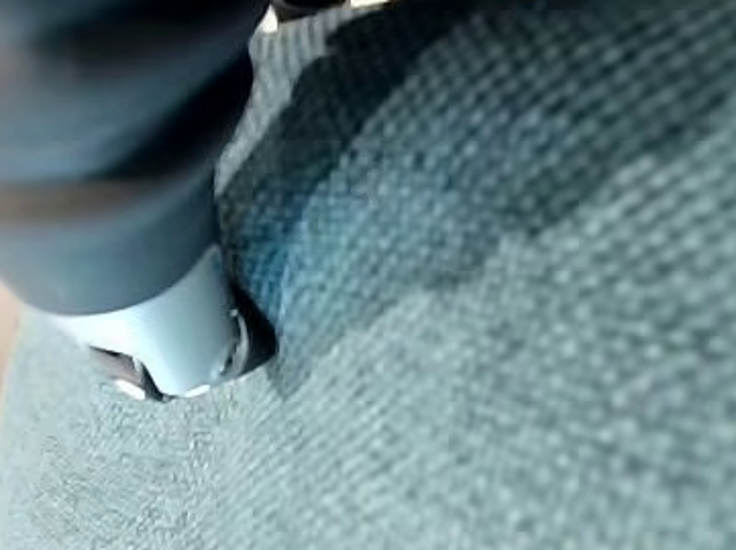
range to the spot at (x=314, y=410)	10.8 cm.
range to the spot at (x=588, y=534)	7.7 cm.
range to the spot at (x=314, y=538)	10.6 cm.
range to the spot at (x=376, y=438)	10.0 cm.
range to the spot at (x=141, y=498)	13.9 cm.
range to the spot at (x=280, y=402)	11.3 cm.
